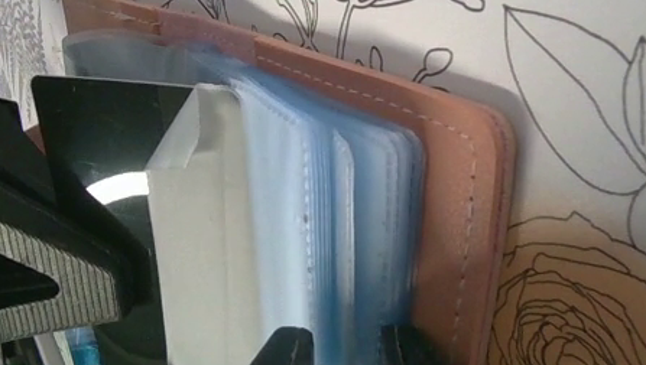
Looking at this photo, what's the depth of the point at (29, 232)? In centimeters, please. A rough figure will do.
Looking through the camera, the point at (29, 232) is about 14 cm away.
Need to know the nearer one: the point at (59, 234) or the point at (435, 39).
Of the point at (59, 234) and the point at (435, 39), the lower depth value goes to the point at (435, 39).
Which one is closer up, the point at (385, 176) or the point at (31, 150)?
The point at (385, 176) and the point at (31, 150) differ in depth, and the closer of them is the point at (385, 176).
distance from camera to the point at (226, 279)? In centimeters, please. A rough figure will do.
The distance between the lens and the point at (226, 279) is 13 cm.
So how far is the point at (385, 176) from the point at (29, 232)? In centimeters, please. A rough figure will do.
The distance from the point at (385, 176) to the point at (29, 232) is 9 cm.
